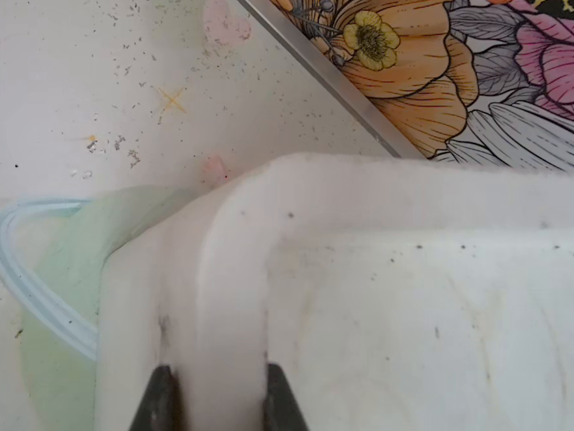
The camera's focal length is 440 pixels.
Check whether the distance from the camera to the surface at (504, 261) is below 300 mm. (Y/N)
Y
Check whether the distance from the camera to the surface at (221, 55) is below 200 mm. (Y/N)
N
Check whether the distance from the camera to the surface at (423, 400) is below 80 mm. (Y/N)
N
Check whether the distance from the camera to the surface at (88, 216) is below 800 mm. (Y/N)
Y
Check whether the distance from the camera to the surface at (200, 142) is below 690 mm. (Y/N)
Y
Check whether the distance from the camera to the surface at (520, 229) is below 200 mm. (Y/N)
Y
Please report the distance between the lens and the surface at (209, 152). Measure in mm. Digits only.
371
